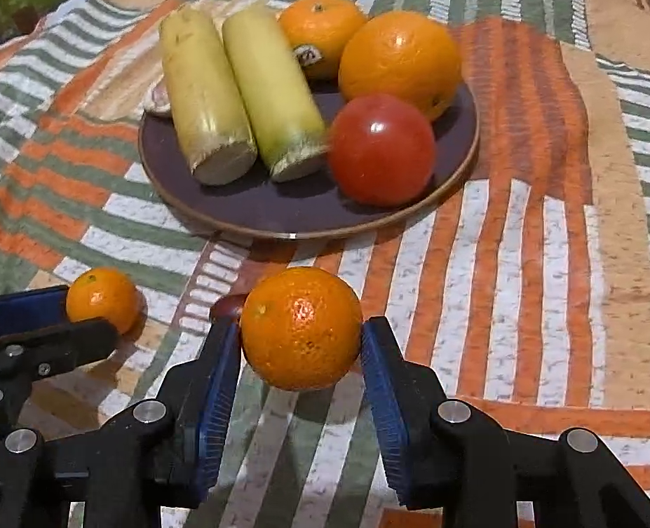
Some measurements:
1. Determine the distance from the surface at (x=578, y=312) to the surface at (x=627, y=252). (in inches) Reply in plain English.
Straight-line distance, the surface at (x=578, y=312) to the surface at (x=627, y=252): 1.9 inches.
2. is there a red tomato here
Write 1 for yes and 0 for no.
1
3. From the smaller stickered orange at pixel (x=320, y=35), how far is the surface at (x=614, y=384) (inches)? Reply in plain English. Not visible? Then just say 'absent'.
Measured in 3D, the distance from the smaller stickered orange at pixel (x=320, y=35) to the surface at (x=614, y=384) is 9.3 inches.
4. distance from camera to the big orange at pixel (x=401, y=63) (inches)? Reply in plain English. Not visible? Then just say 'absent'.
In this image, the depth of the big orange at pixel (x=401, y=63) is roughly 7.3 inches.
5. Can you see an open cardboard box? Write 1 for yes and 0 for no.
0
